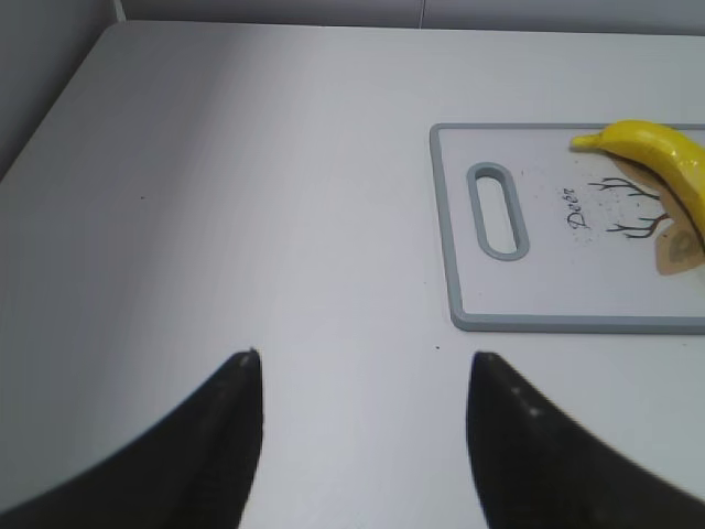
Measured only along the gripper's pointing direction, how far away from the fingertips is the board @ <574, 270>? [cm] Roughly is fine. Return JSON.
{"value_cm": 28}
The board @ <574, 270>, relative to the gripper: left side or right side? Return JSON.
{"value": "right"}
